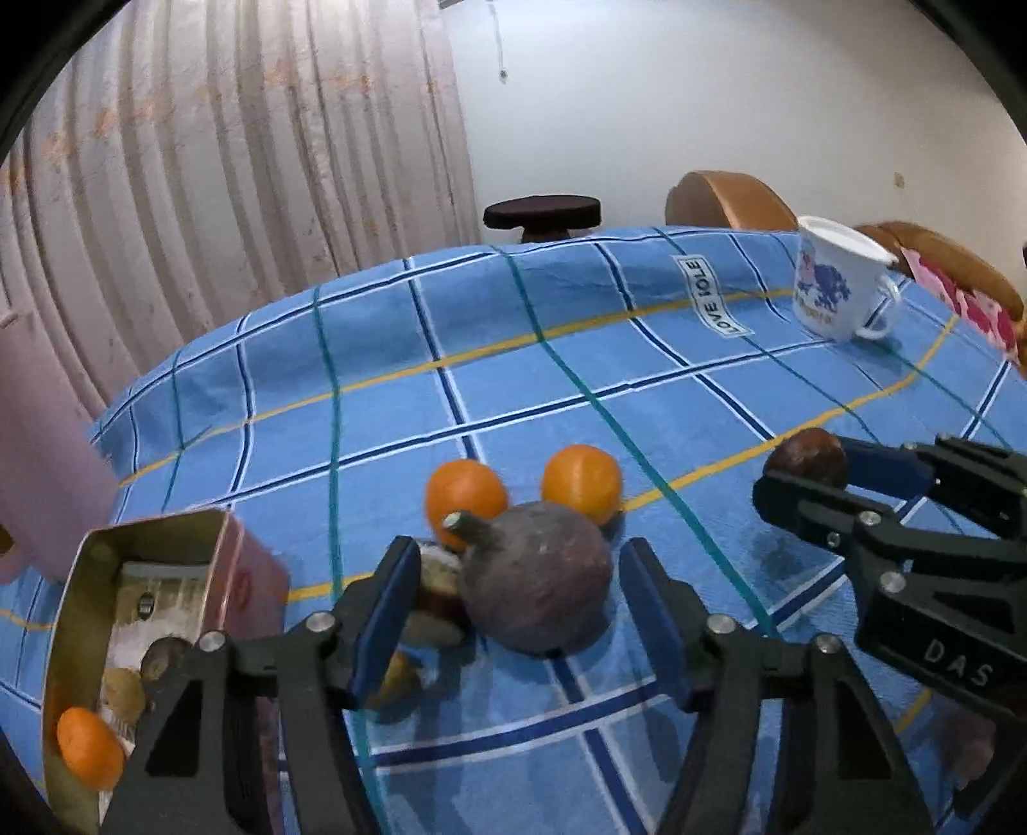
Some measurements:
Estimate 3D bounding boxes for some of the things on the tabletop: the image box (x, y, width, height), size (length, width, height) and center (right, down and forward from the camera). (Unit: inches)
1. purple round fruit: [444, 502, 168, 153]; [1.7, 1.5, 1.9]; [0.3, 2.3, 4.6] in

